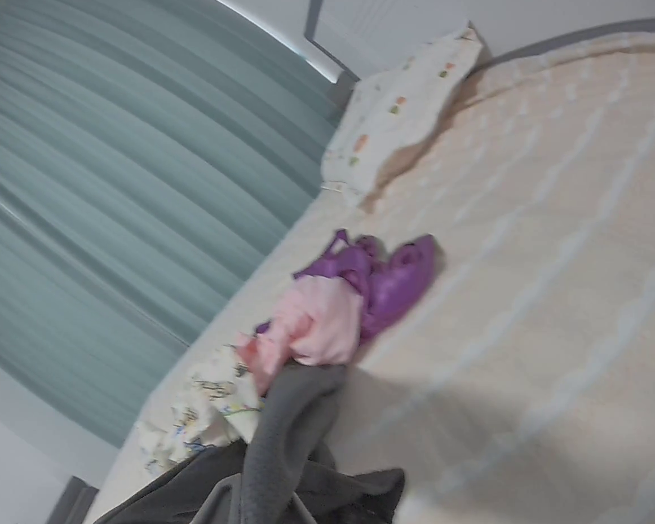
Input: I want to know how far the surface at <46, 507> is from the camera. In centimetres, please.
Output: about 109.1 centimetres
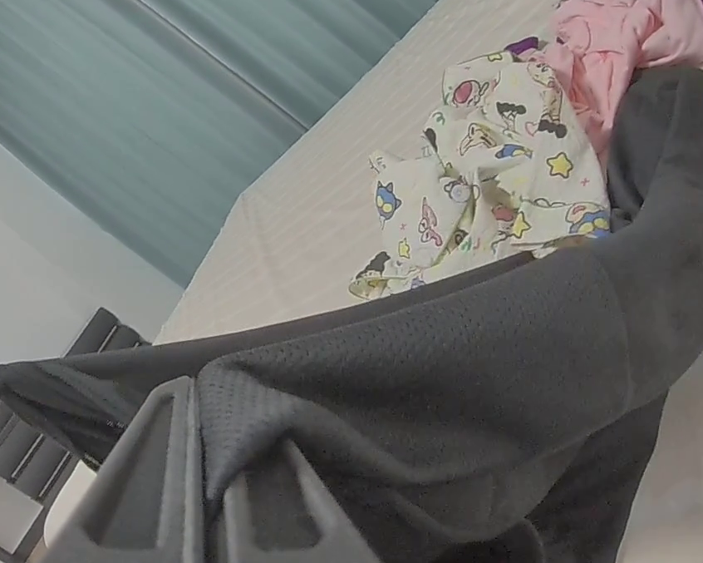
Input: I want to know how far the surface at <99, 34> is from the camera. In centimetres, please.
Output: about 158.1 centimetres
